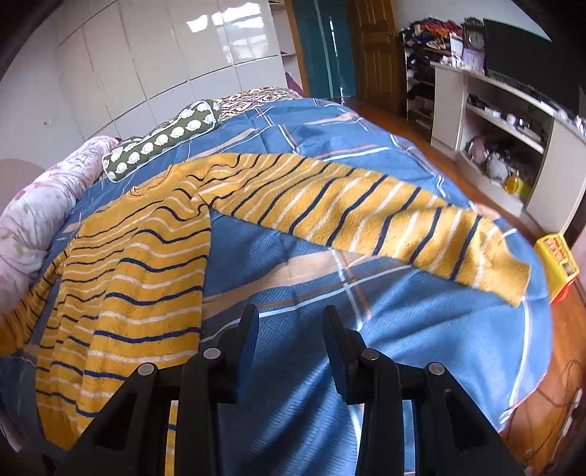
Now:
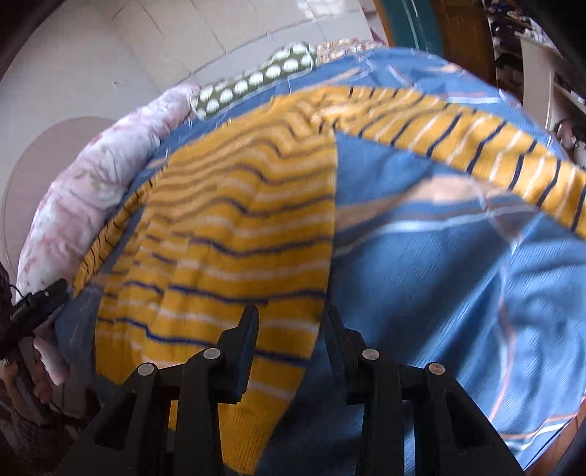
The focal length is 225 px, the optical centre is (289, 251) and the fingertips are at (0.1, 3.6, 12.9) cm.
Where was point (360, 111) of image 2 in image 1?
[238, 185]
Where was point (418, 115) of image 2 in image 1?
[289, 186]
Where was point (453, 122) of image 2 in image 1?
[322, 192]
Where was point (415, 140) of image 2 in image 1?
[278, 219]
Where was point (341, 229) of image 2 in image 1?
[206, 319]
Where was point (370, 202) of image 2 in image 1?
[230, 292]
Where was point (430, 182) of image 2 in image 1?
[287, 263]
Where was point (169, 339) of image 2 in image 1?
[93, 414]
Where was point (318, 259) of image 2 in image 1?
[189, 348]
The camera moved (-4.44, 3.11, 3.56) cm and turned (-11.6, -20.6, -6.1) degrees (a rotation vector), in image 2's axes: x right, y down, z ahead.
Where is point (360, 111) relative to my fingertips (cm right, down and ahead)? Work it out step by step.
Match in image 1: (238, 185)
Lens distortion: too large to triangulate
Estimated depth ≈ 24.2 cm
Right of the camera ≈ 9.3 cm
Down from the camera ≈ -18.3 cm
From the fingertips = (right, down, depth) − fingertips = (9.3, -18.3, 24.2) − (0.1, 3.6, 12.9) = (9.2, -21.9, 11.3) cm
Is that point where the fingertips would close? no
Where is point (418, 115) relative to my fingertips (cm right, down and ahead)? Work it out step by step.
Match in image 1: (289, 186)
Lens distortion: too large to triangulate
Estimated depth ≈ 18.8 cm
Right of the camera ≈ 14.5 cm
Down from the camera ≈ -15.3 cm
From the fingertips = (right, down, depth) − fingertips = (14.5, -15.3, 18.8) − (0.1, 3.6, 12.9) = (14.4, -18.9, 5.9) cm
Is that point where the fingertips would close? no
